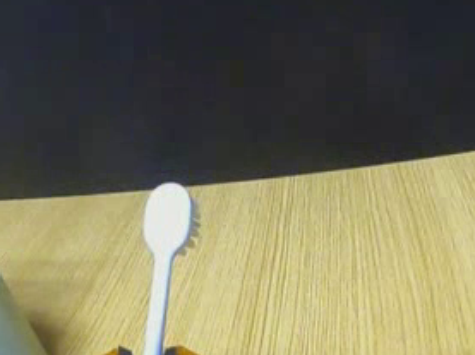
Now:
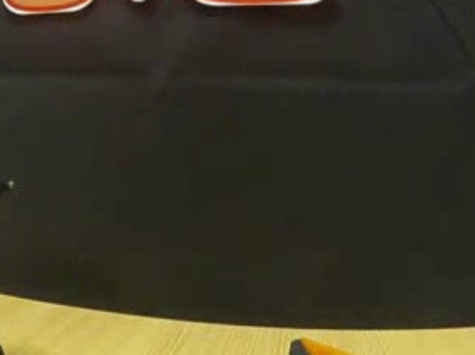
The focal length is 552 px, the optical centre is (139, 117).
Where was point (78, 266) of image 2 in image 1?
[142, 144]
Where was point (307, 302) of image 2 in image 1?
[425, 125]
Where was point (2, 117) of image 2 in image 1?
out of view
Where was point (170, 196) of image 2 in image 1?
[231, 31]
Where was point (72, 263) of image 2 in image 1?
[135, 141]
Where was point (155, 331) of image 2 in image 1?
[259, 201]
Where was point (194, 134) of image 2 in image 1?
out of view
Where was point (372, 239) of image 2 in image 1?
out of view
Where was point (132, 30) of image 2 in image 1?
out of view
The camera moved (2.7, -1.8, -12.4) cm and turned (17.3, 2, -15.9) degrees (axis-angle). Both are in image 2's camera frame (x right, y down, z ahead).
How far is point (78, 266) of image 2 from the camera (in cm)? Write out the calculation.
Same point in image 1: (142, 144)
Lens distortion: too large to triangulate
Estimated depth ≈ 61.2 cm
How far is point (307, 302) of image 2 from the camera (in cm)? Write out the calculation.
Same point in image 1: (425, 125)
Lens distortion: too large to triangulate
Estimated depth ≈ 52.0 cm
